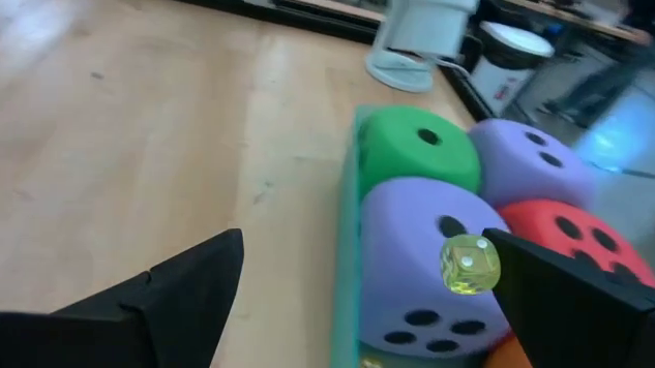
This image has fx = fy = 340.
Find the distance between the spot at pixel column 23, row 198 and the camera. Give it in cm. Depth: 21.2 cm.
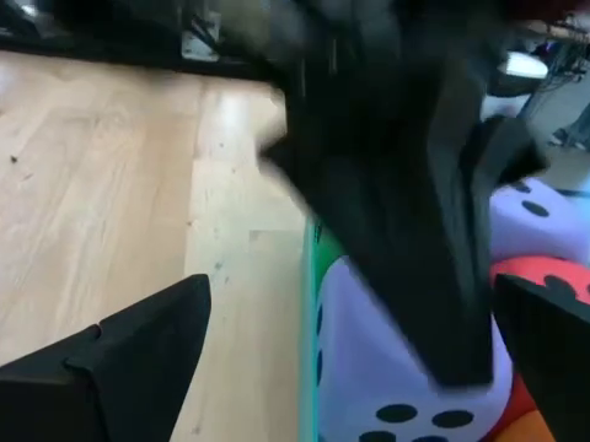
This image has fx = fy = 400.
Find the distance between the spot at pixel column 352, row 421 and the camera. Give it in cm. Depth: 17.2 cm.
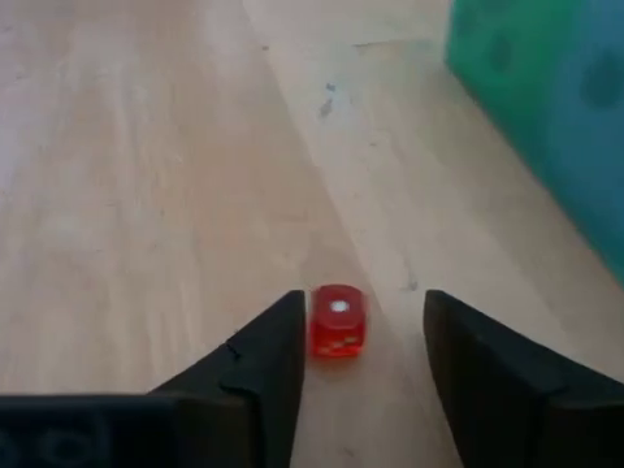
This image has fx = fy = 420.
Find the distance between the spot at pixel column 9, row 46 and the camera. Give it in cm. Depth: 21.5 cm.
